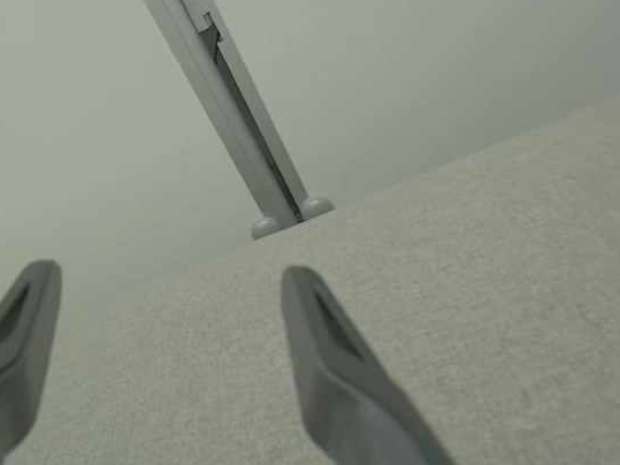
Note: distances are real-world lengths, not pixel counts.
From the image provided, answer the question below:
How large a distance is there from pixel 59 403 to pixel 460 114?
52.9 centimetres

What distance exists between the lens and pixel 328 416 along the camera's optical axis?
0.273 ft

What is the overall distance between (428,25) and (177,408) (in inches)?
19.45

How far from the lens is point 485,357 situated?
0.824 feet

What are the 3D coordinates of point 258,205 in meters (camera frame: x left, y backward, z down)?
(0.067, -0.724, -0.035)

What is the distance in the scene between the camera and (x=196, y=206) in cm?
71.7

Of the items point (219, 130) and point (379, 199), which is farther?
point (219, 130)

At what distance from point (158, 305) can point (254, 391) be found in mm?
156

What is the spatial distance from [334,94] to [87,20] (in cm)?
28.9

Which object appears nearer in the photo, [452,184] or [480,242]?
[480,242]

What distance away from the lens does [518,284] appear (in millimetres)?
280

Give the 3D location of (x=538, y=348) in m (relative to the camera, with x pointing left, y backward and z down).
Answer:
(-0.088, -0.245, 0.046)

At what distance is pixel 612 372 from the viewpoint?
22.6 centimetres

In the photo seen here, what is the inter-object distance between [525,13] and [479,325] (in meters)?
0.47

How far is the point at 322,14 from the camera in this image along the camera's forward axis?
2.017ft

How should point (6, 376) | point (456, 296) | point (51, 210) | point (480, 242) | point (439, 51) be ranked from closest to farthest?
point (6, 376) < point (456, 296) < point (480, 242) < point (439, 51) < point (51, 210)

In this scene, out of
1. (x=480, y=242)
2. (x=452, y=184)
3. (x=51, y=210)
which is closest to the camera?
(x=480, y=242)

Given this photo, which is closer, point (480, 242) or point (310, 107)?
point (480, 242)

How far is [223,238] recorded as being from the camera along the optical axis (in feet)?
2.43

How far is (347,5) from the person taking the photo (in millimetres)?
612

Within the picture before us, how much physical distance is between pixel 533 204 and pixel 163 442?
23.1 cm

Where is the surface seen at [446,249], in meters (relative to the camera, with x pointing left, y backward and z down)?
(-0.071, -0.326, 0.009)

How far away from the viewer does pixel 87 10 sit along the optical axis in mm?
592
